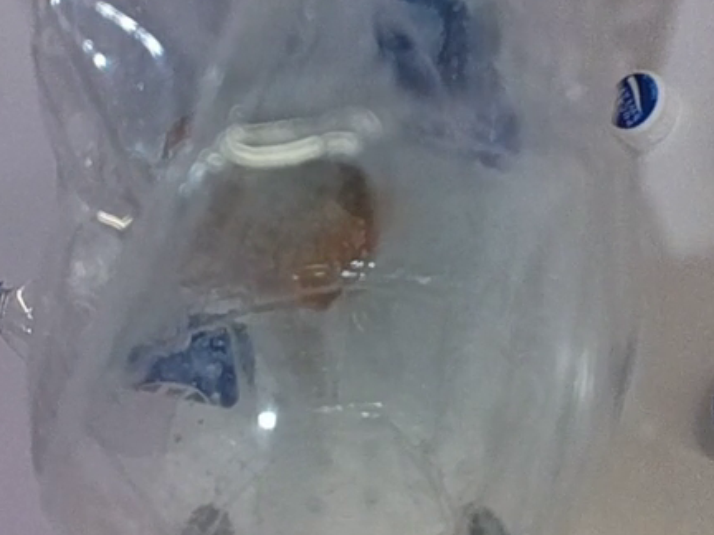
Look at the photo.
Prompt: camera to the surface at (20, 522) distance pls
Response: 62.6cm

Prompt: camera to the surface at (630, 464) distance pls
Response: 17.6cm

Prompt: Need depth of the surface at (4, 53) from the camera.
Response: 52.9cm

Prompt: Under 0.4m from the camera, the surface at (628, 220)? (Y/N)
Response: Y

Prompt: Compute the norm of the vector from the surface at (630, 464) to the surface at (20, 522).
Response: 77.1cm

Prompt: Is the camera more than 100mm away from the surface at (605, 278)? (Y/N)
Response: Y

